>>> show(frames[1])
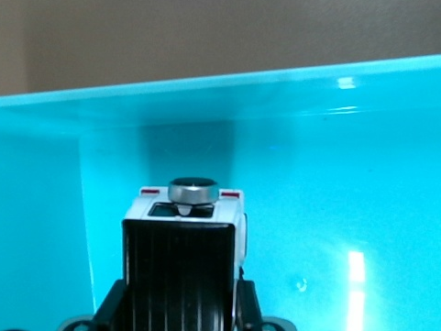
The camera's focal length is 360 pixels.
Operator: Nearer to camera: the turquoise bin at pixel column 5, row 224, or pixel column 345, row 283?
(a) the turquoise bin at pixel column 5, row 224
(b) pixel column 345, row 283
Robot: a
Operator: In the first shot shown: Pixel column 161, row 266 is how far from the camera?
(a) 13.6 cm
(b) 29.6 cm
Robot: a
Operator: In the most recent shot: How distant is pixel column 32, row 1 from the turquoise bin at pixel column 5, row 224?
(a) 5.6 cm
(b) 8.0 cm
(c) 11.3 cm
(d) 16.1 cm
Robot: d
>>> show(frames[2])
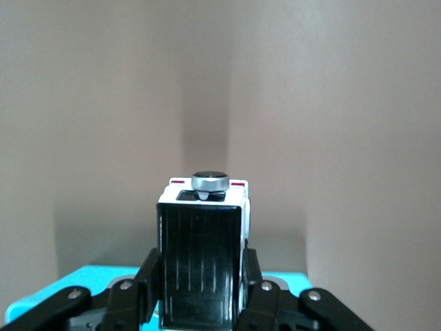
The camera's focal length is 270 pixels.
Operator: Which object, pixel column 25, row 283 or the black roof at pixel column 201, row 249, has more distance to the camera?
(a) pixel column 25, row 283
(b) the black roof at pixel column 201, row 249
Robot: a
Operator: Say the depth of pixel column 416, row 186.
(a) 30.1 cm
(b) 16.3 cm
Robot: a
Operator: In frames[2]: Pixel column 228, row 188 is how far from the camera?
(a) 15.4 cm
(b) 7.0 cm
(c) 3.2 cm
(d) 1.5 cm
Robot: a
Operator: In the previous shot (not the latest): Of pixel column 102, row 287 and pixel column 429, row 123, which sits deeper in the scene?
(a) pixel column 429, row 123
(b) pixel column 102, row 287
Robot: b
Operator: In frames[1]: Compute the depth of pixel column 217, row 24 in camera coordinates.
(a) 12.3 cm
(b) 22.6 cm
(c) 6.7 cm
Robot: b
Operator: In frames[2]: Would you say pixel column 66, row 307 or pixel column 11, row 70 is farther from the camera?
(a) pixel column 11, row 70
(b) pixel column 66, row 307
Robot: a
